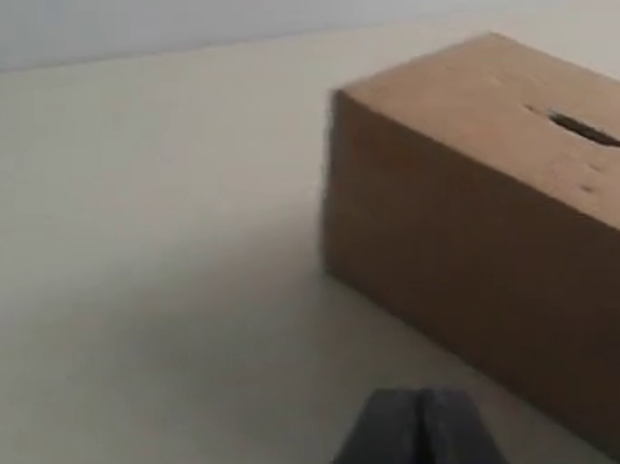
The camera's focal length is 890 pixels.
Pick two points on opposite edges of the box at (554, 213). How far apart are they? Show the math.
True size ≈ 16.6 cm
Edges: (491, 375), (607, 78)
Size in pixels = √((607 − 491)² + (375 − 78)²) = 319 px
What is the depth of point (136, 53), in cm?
67.4
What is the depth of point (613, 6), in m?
0.907
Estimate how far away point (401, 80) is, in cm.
43.3
